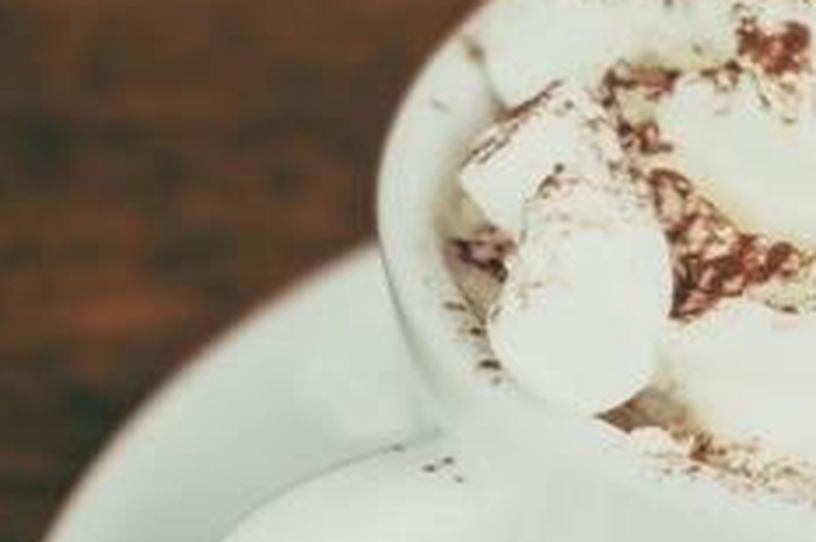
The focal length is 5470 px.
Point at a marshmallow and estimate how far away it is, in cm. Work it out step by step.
Location: (586, 291)
Endpoints: (569, 407), (597, 173)
Span in the image = √((597 - 569)² + (407 - 173)²) = 236 px
Physical span ≈ 1.7 cm
Distance from the camera = focal length · physical span / span in the image = 5470 · 1.7 / 236 = 39.4 cm
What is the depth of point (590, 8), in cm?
42.3
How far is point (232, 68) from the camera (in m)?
0.536
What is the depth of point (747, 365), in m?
0.395
